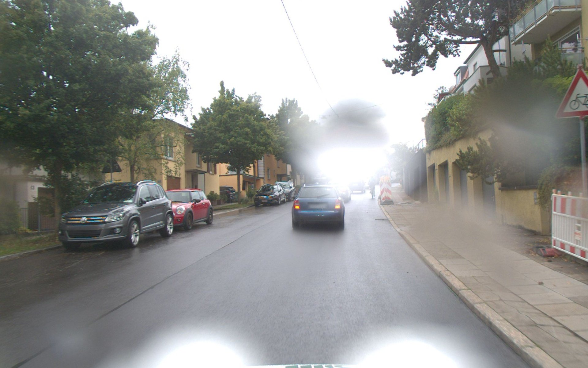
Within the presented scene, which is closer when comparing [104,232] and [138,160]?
[104,232]

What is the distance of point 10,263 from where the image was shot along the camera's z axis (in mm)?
10315

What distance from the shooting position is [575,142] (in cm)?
850

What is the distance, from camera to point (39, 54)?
41.8 ft

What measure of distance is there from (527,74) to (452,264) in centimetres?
589

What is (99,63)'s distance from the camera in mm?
13384

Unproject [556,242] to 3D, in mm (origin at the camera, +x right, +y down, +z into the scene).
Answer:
(4540, 1021, 8694)

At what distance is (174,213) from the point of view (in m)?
15.7

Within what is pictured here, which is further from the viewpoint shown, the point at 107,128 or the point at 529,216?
the point at 107,128

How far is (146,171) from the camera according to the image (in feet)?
96.3

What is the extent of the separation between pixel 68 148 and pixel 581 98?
12563mm

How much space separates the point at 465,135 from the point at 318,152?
4440 cm

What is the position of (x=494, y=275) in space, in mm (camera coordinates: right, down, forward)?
(2869, 1322, 7267)

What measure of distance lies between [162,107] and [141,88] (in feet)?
48.6

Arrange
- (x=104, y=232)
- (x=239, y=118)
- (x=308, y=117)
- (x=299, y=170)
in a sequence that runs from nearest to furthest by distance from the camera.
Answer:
(x=104, y=232)
(x=239, y=118)
(x=308, y=117)
(x=299, y=170)

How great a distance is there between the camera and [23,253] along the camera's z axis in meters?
11.5

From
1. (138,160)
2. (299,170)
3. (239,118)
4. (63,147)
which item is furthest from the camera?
(299,170)

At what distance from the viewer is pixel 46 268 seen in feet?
31.6

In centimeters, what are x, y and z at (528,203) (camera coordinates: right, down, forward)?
(575, 53, 1236)

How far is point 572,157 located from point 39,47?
1231 centimetres

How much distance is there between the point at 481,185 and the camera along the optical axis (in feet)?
58.8

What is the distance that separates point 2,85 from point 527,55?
12.9 meters

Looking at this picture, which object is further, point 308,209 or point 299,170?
point 299,170
